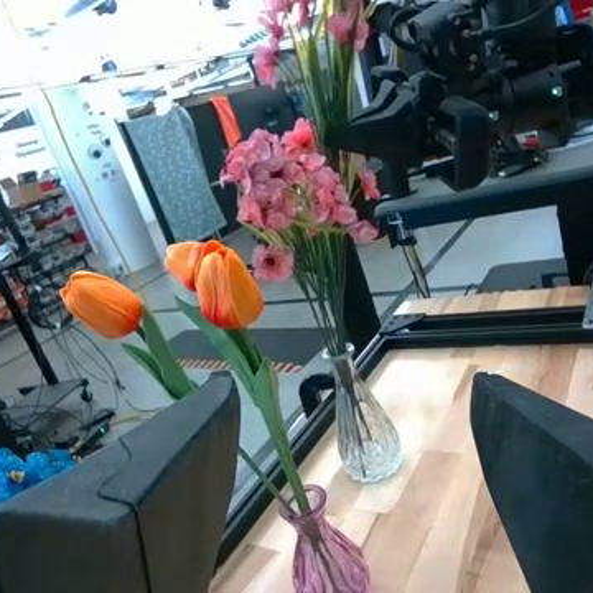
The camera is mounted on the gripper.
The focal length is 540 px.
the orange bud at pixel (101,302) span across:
2.9 centimeters.
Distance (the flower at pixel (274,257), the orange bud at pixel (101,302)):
15.2 centimeters.
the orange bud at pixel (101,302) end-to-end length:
4.6 centimeters.
